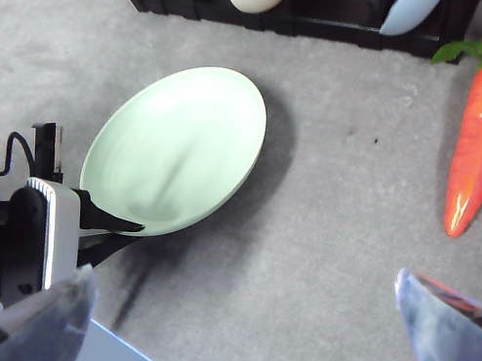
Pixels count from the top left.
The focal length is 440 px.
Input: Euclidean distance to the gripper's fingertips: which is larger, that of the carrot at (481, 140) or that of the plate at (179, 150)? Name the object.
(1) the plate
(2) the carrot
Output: 1
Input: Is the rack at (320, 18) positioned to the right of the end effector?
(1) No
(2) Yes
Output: 2
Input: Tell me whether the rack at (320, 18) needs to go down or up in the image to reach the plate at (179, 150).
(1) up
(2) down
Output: 2
